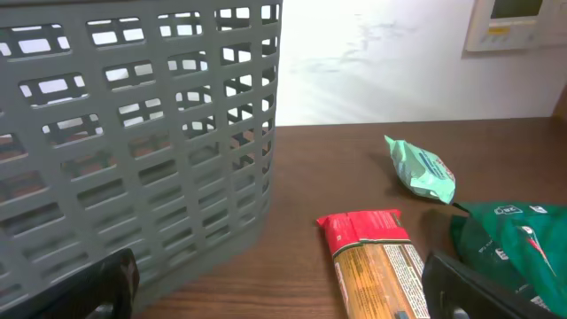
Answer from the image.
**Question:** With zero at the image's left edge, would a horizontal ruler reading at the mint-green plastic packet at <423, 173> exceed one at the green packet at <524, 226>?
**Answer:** No

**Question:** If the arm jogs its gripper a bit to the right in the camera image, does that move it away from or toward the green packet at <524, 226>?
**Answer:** Toward

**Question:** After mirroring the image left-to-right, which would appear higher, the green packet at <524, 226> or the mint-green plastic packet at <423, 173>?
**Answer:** The mint-green plastic packet

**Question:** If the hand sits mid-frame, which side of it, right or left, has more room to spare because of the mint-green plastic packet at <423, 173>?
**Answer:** Left

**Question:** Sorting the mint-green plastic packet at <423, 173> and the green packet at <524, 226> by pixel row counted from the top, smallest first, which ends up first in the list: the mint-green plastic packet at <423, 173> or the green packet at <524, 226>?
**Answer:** The mint-green plastic packet

